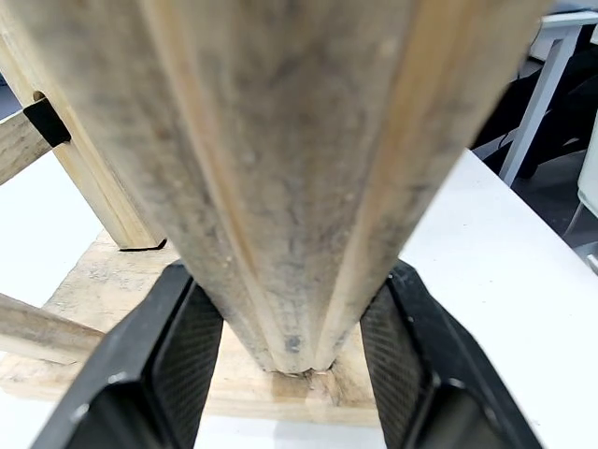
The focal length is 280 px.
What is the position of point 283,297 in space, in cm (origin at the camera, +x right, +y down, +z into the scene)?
(-0.4, 1.3, 6.4)

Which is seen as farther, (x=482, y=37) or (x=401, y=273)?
(x=401, y=273)

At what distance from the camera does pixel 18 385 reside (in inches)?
6.31

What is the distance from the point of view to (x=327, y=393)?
0.459ft

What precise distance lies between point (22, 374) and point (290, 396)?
0.518 feet

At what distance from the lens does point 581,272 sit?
0.664 feet

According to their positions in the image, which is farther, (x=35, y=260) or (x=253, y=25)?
(x=35, y=260)

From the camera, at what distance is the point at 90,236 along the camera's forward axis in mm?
268

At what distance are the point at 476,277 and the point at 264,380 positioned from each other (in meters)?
0.16

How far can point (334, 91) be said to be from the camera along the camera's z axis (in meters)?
0.03

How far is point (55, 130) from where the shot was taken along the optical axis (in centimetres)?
15.9

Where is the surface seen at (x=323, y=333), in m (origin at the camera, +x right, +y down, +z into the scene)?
(0.007, 0.027, 0.081)

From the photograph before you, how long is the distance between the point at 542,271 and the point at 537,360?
0.07 metres

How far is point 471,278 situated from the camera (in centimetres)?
20.4

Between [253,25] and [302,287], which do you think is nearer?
[253,25]

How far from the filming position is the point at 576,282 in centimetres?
19.6

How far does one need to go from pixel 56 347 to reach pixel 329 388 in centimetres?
13.9

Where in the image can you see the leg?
(289, 169)
